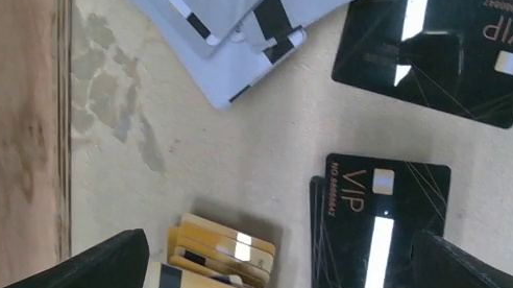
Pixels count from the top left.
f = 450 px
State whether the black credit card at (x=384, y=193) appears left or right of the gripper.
Right.
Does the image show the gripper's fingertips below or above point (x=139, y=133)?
Below.
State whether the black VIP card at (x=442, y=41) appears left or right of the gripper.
Right.
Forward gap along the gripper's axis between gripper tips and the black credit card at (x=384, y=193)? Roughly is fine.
4 cm.
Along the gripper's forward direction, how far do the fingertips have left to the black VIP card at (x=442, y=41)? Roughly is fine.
9 cm.
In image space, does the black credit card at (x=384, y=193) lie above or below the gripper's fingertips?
Above.
